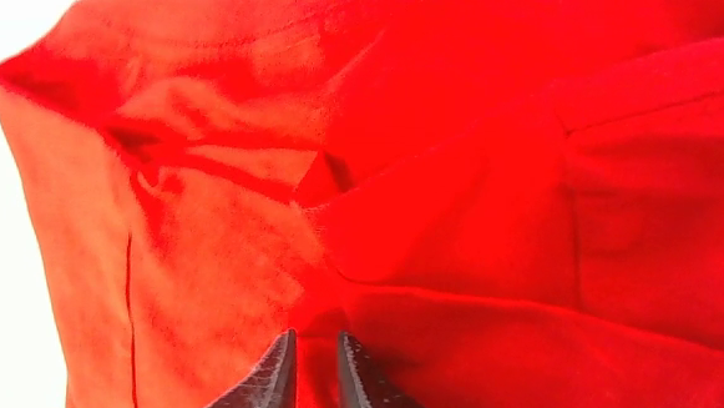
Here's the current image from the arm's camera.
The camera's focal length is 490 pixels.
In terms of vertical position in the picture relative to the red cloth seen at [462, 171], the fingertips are further down.
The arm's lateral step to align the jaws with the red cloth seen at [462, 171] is 0.04 metres to the right.
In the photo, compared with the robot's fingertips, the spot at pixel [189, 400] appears lower.
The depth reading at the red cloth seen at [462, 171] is 0.12 metres.
